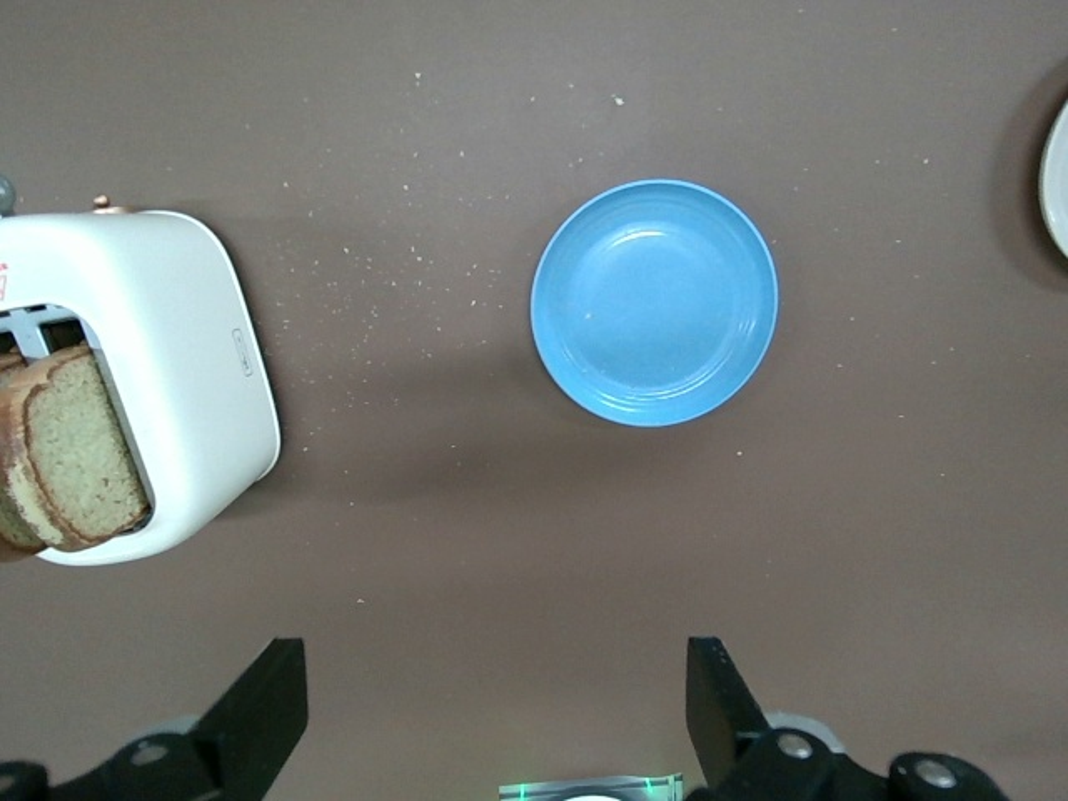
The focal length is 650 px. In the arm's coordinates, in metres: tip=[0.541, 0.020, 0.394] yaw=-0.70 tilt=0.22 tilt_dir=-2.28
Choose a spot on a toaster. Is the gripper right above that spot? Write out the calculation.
Toaster: pixel (161, 386)
Going straight down, the gripper lands at: (527, 338)
Gap right in the picture: about -0.223 m
Gap up in the picture: about 0.007 m, ignoring height (the point only appears below the landing spot because of the viewpoint)
Picture right, in the arm's axes = (cos(yaw), sin(yaw)) = (cos(-0.70), sin(-0.70)) = (0.765, -0.644)
Picture up, in the arm's axes = (-sin(yaw), cos(yaw)) = (0.644, 0.765)
Move = gap right * picture right + gap up * picture up = -0.223 * (0.765, -0.644) + 0.007 * (0.644, 0.765) = (-0.166, 0.149) m
Target = tip + move = (0.541, 0.020) + (-0.166, 0.149) = (0.375, 0.169) m
Distance to move = sqrt((-0.166)^2 + 0.149^2) = 0.223 m
Lined up (within 0.02 m)? 0.223 >= 0.02, so no
